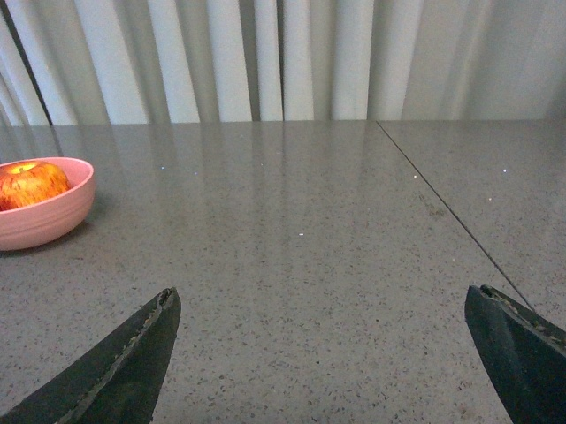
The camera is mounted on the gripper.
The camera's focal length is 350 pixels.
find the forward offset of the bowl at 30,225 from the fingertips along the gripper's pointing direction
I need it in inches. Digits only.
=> 7
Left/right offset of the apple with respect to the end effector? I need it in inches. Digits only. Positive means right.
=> -10
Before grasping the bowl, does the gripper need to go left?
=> yes
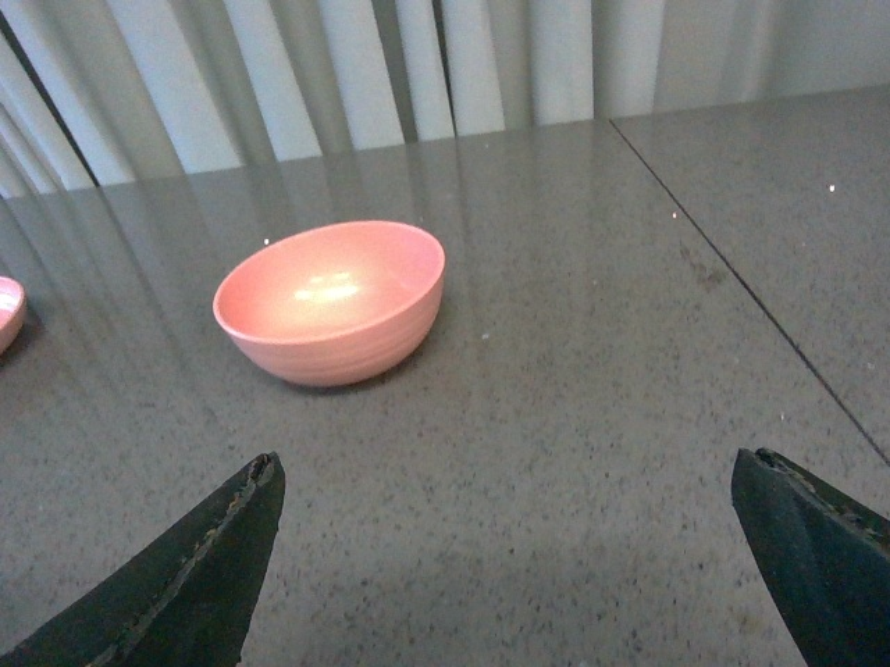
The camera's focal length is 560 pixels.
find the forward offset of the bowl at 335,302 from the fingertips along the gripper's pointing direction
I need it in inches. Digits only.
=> 10
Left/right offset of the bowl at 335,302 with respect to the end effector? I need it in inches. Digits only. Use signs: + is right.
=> -3
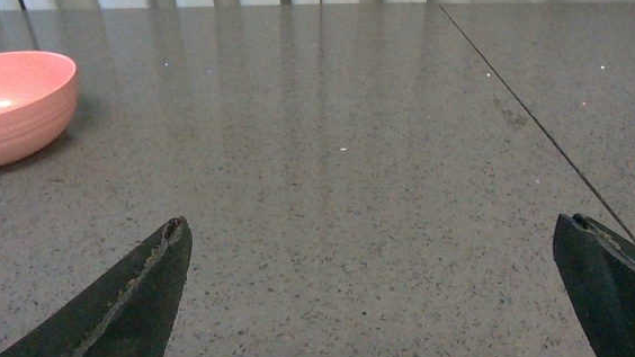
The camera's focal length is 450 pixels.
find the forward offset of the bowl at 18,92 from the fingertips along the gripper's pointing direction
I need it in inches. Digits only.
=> 11
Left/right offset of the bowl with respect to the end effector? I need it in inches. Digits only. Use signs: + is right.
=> -11
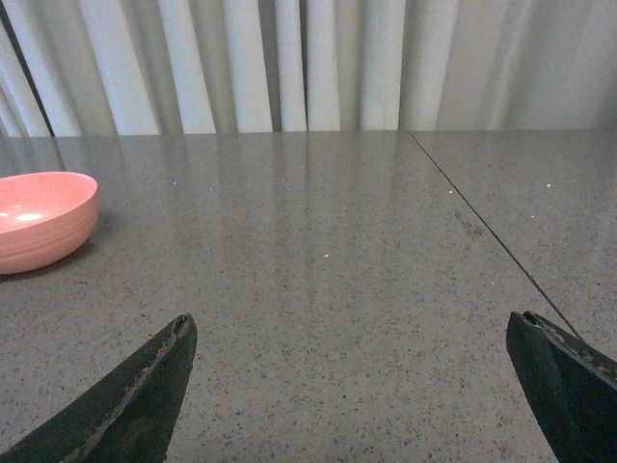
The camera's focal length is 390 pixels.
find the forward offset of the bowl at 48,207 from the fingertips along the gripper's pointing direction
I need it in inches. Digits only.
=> 11
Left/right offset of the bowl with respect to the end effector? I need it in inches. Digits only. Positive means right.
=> -11
